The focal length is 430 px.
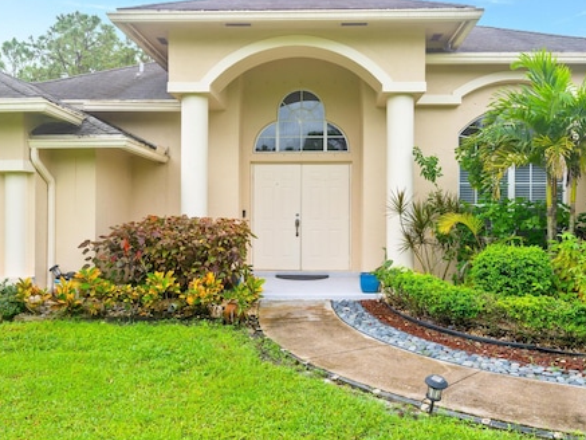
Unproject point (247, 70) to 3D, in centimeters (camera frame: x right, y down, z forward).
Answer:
(-96, -316, 895)

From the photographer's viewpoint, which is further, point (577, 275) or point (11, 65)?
point (11, 65)

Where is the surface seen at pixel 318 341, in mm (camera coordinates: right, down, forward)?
(327, 1537, 5473)

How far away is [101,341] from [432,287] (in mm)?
4442

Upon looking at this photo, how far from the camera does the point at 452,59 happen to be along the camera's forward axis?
8.23m

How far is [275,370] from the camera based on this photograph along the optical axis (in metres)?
4.46

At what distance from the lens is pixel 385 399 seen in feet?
12.9

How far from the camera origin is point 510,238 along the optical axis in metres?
6.88

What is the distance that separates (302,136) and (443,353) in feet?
19.6

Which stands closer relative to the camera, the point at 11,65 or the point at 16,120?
the point at 16,120

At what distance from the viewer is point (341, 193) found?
9.65 meters

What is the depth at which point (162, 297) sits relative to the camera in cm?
648

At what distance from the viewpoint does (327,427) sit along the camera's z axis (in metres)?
3.34

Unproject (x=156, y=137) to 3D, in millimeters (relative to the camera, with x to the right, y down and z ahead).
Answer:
(-3038, -1844, 9542)

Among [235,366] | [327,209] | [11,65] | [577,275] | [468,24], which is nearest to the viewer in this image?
[235,366]

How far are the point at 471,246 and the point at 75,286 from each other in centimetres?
659

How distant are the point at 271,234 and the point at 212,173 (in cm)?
189

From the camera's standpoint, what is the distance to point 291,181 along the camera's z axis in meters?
9.72

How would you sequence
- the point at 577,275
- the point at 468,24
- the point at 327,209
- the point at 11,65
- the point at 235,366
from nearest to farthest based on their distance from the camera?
the point at 235,366 → the point at 577,275 → the point at 468,24 → the point at 327,209 → the point at 11,65

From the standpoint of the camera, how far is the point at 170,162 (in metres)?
9.61

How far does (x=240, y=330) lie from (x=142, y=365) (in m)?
1.57

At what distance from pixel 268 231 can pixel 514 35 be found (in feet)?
24.6

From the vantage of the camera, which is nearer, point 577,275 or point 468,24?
point 577,275
